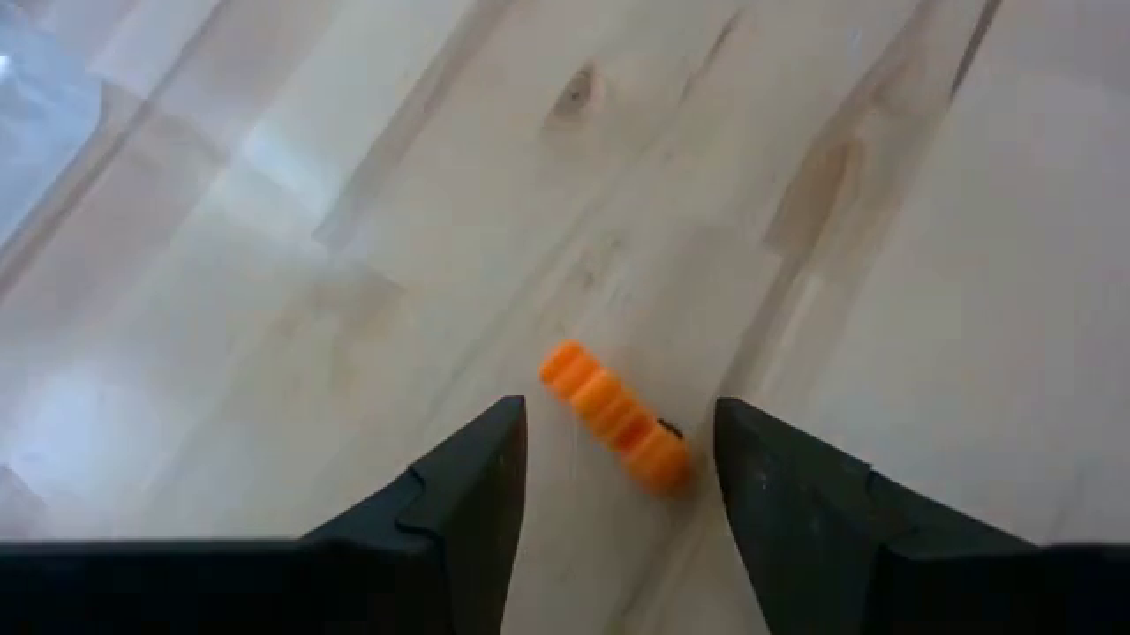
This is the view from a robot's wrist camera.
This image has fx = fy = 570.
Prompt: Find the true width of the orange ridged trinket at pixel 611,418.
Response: About 1 centimeter.

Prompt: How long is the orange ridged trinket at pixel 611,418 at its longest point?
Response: About 4 centimeters.

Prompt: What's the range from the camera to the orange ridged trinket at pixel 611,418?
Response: About 11 centimeters.

